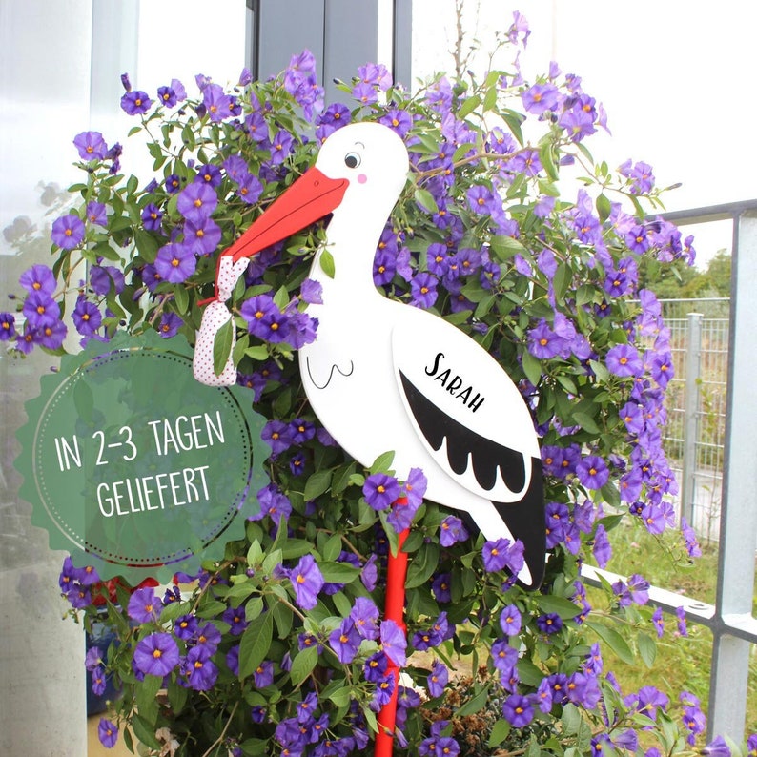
The physical length of the white fabric with pink dots comes to roughly 93 millimeters.
Along the camera's viewing axis, the white fabric with pink dots is 868 millimeters out.
